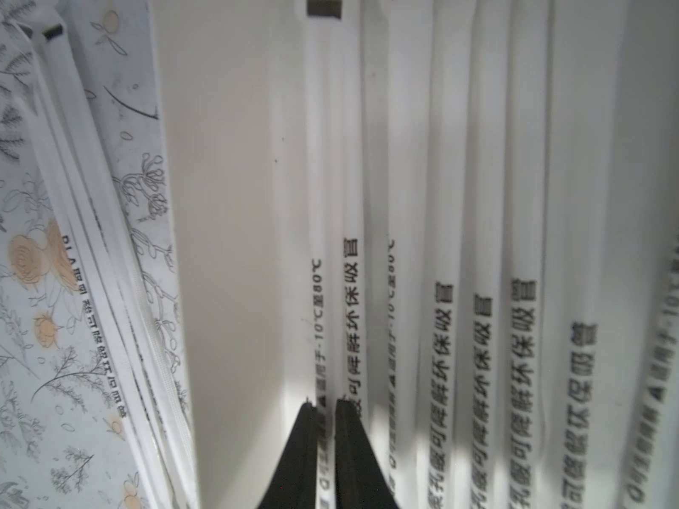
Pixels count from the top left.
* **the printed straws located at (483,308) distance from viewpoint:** 8.5 centimeters
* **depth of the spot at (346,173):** 9.1 centimeters
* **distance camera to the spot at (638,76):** 7.0 centimeters
